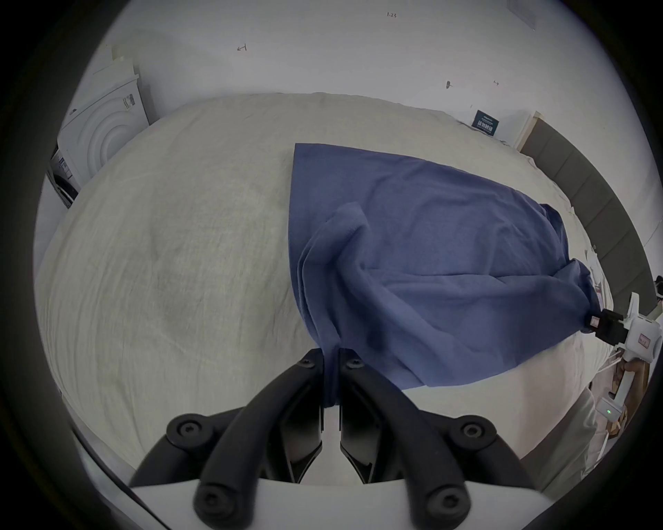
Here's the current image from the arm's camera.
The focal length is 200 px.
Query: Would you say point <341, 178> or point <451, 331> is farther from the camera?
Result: point <341, 178>
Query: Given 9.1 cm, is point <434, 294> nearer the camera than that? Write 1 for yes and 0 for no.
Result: 0
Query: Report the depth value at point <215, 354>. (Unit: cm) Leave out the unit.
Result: 13.7
